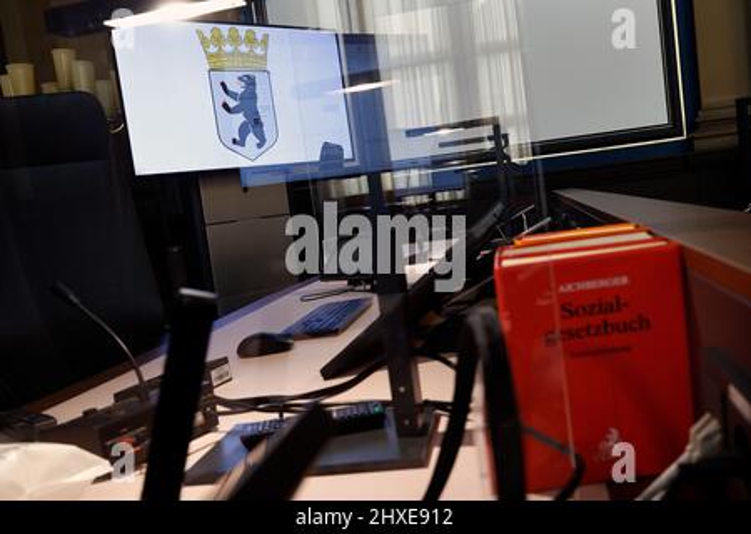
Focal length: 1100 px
Q1. Find the difference in distance from the camera, the remote control at x=339, y=418 versus the red law book at x=599, y=356.
(1) 13.4 centimeters
(2) 20.6 centimeters
A1. 2

Q2. what depth is the gooseneck microphone at
(1) 70.1 centimeters
(2) 331.7 centimeters
(3) 721.6 centimeters
(4) 152.5 centimeters
A2. 4

Q3. I want to know how far pixel x=548, y=302 is from the camera.
(1) 94.9 centimeters
(2) 162.4 centimeters
A3. 1

